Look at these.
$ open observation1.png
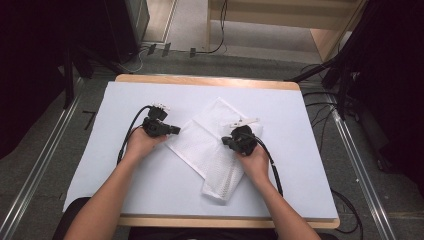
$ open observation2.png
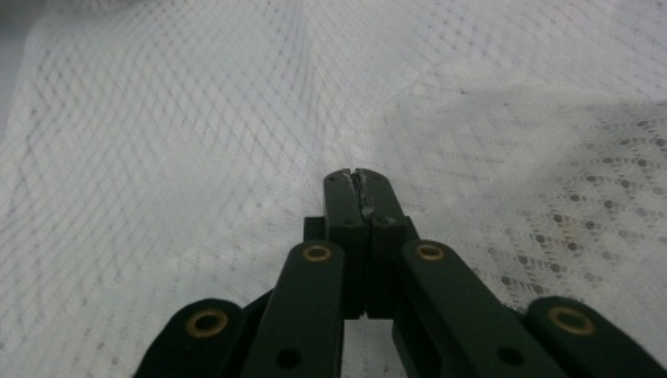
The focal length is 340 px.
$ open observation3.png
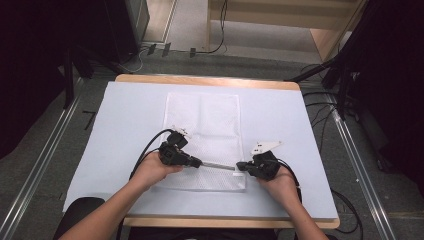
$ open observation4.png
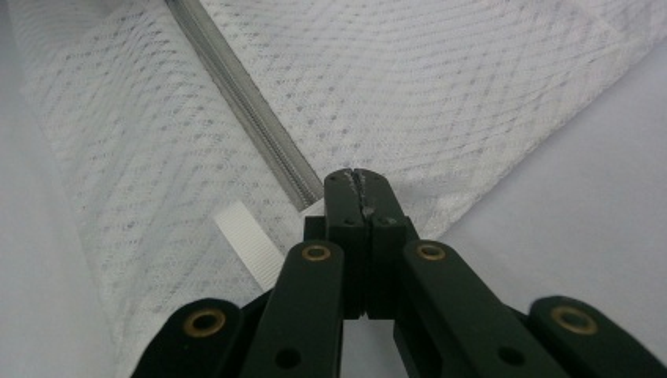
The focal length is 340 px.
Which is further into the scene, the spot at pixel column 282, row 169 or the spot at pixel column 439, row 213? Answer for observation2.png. the spot at pixel column 282, row 169
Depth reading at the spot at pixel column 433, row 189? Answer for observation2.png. 104 millimeters
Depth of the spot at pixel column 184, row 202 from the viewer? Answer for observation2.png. 127 millimeters
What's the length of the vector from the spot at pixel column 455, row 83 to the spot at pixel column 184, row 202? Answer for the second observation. 115 millimeters
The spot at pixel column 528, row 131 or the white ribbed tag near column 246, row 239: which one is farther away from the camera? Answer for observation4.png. the spot at pixel column 528, row 131
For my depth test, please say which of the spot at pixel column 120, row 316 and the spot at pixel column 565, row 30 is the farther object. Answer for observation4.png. the spot at pixel column 565, row 30
